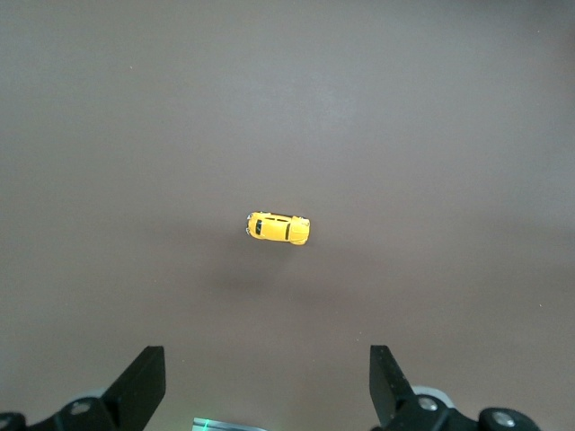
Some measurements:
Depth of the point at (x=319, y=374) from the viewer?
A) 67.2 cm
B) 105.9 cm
A
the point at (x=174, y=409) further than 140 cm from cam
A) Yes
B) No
B
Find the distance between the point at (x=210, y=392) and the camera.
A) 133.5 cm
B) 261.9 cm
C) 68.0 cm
C
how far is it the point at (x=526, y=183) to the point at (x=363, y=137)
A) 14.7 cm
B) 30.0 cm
B
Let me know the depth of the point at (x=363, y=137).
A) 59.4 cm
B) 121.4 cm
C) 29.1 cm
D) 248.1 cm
A
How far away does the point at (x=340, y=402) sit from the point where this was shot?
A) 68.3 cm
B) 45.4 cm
A
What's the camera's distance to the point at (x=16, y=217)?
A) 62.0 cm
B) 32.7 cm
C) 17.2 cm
A
